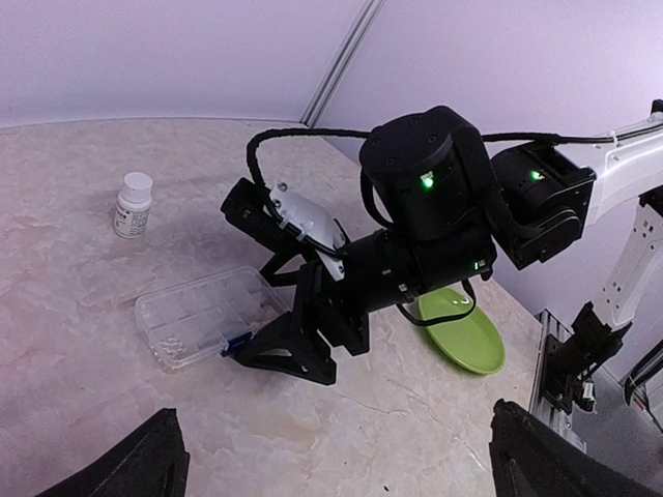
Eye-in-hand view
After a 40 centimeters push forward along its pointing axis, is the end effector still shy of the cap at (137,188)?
No.
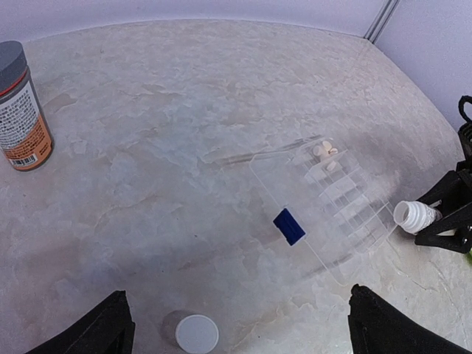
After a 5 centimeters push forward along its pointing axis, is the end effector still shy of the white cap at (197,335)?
No.
